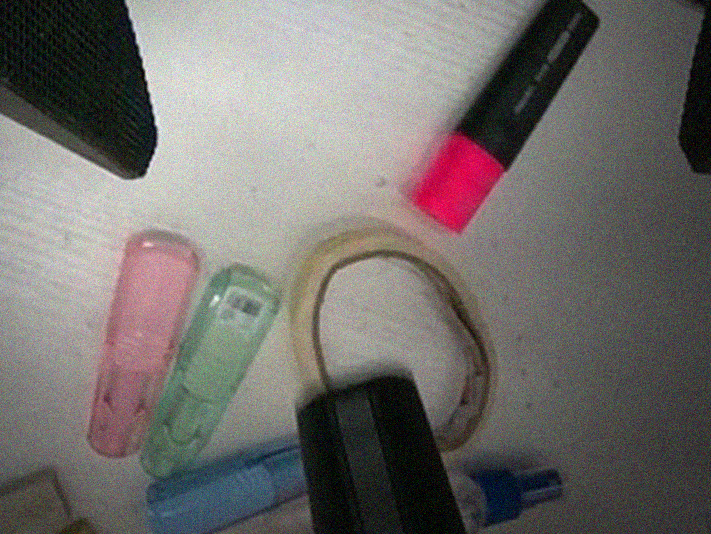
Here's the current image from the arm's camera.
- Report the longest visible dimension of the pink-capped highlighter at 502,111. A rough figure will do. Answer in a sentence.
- At full length, the pink-capped highlighter at 502,111 measures close to 4 in.
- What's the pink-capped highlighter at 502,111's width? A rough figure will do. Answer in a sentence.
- To fit around the pink-capped highlighter at 502,111, the fingers should spread 1 in.
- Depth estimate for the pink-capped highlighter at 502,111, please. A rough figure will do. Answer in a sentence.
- The camera is separated from the pink-capped highlighter at 502,111 by 14 in.
